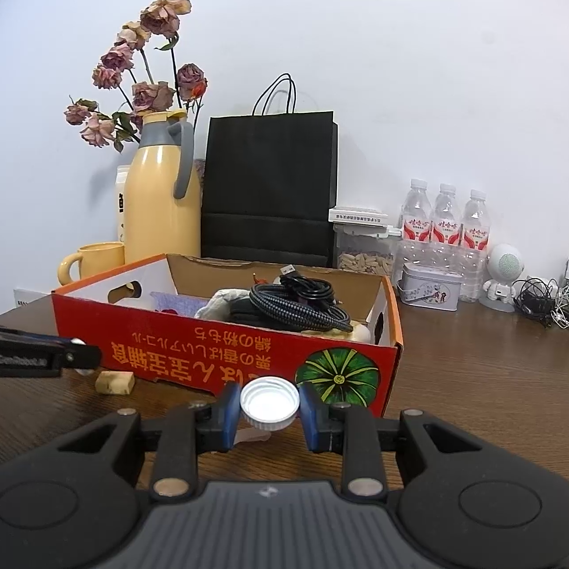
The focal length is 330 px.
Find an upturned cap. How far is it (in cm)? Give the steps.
Position in the image: (269, 403)
Edge pixels: (265, 376), (275, 431)
Apparent size = √((275 - 265)² + (431 - 376)²) = 56 px
True size ≈ 2.2 cm
Distance = focal length × true size / apparent size = 330 × 2.2 / 56 = 13.0 cm
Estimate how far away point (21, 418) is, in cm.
20.5
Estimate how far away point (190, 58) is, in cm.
62.7
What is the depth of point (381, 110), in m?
0.56
